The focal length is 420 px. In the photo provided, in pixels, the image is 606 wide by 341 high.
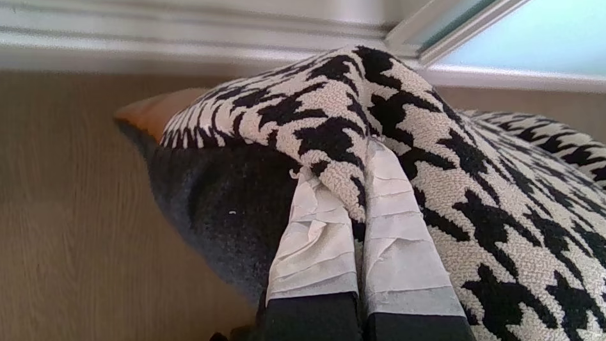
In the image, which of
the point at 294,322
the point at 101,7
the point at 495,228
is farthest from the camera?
the point at 101,7

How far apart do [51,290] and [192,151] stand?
0.628 metres

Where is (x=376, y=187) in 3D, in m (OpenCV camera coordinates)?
(0.019, 0.004, 0.106)

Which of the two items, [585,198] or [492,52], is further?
[492,52]

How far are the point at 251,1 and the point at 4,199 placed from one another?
498 millimetres

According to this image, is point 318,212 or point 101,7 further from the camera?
point 101,7

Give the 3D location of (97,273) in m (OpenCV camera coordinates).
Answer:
(-0.335, 0.168, 0.680)

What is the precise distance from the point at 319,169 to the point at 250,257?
0.181ft

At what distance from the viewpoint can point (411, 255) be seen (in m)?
0.088

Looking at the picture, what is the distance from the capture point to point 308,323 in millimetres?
75

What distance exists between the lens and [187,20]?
0.662m

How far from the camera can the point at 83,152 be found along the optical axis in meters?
0.675

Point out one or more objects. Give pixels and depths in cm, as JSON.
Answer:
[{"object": "ridged floor track", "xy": [153, 33], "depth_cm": 64.5}]

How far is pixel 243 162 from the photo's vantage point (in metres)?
0.142

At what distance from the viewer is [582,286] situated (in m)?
0.117

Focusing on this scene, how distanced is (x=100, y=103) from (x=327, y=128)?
664 millimetres

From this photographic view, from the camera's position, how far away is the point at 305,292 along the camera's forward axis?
81 mm

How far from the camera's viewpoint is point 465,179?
0.393 feet
